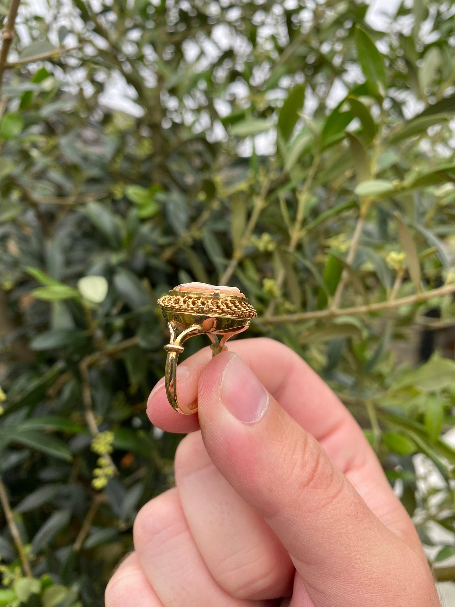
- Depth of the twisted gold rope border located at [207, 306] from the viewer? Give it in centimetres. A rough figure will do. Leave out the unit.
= 10
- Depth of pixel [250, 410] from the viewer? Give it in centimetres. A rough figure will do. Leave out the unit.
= 10
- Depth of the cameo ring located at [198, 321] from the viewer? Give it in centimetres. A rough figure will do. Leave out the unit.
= 10
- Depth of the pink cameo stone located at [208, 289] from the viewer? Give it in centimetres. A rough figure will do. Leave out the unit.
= 10
